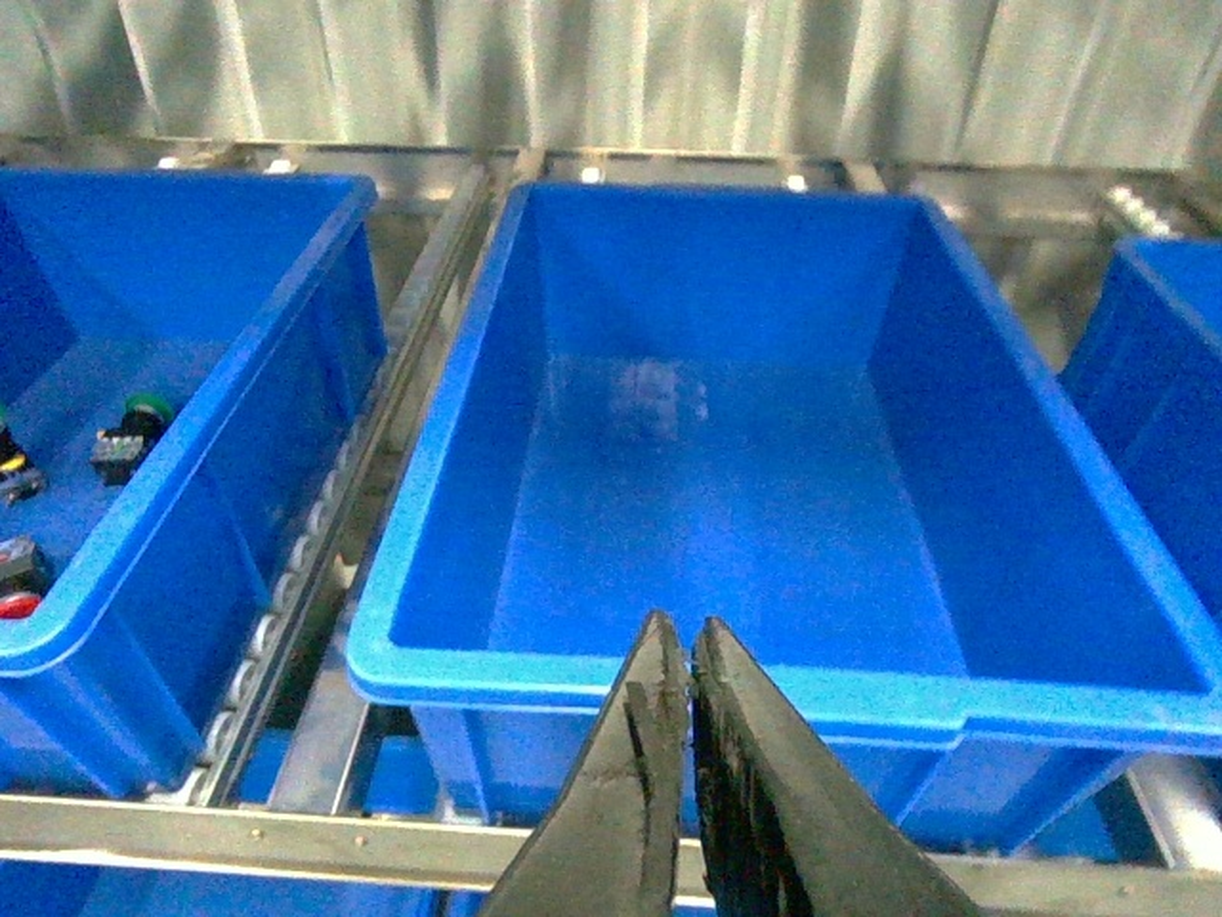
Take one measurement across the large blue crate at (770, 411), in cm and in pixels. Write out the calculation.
True span ~ 35.5 cm
Edges: (401, 491), (1154, 535)
Span in the image = sqrt((1154 - 401)**2 + (535 - 491)**2) = 754 px
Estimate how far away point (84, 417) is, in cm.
65.2
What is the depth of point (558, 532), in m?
0.584
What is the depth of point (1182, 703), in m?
0.288
